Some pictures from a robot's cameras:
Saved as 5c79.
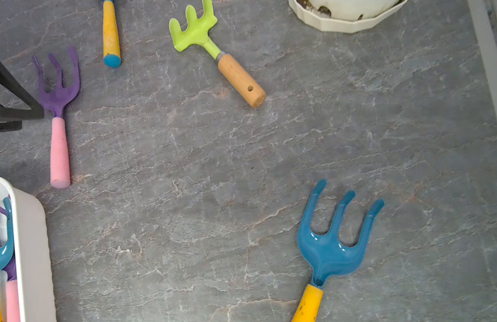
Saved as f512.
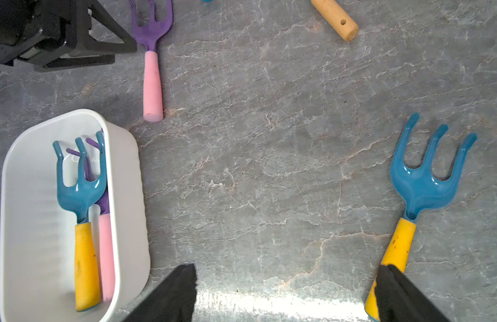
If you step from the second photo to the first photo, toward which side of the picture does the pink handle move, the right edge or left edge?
left edge
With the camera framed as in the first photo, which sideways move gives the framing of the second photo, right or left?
left
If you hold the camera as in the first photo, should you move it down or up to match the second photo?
down
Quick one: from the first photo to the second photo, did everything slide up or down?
up
